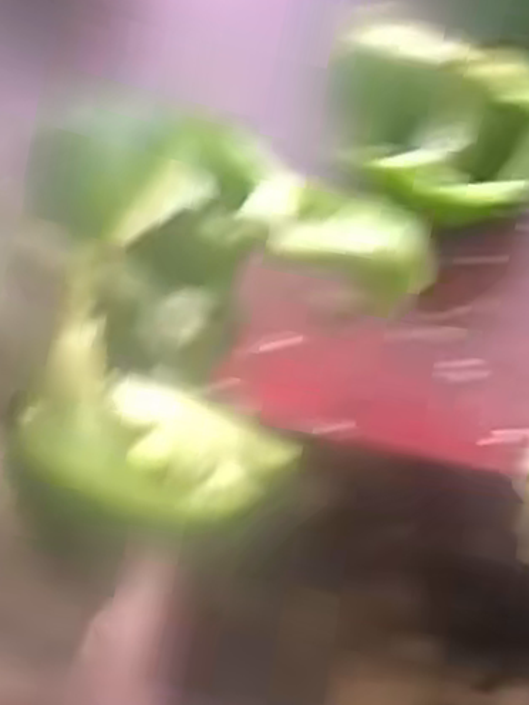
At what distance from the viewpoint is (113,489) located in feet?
0.859

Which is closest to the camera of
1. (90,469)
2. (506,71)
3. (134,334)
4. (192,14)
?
(90,469)

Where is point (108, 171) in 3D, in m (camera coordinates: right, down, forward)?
(-0.039, -0.045, 0.271)

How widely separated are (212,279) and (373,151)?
188 mm

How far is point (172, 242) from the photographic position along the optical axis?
0.286 meters

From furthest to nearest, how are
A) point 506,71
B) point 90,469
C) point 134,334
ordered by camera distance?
1. point 506,71
2. point 134,334
3. point 90,469

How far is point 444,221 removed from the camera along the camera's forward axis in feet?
1.509

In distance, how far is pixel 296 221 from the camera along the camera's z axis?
0.293 meters

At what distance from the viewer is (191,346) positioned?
11.95 inches

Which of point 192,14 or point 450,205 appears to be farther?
point 192,14

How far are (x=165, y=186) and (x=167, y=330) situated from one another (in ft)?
0.136

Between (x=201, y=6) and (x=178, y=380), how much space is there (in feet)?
1.425

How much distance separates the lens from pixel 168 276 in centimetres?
29.1

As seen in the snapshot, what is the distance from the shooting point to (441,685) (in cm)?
63.9

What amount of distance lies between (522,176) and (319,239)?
0.184 meters

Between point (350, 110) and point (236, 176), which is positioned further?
point (350, 110)

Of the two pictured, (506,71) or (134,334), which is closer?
(134,334)

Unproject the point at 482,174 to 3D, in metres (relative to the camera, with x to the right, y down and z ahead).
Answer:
(0.093, -0.075, 0.451)

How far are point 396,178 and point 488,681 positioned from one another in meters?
0.336

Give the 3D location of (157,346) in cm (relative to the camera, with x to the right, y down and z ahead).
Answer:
(-3.0, -0.2, 29.8)

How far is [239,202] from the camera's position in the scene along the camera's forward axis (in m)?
0.287

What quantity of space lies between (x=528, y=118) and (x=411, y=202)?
59mm

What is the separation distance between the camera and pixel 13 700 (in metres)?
0.272
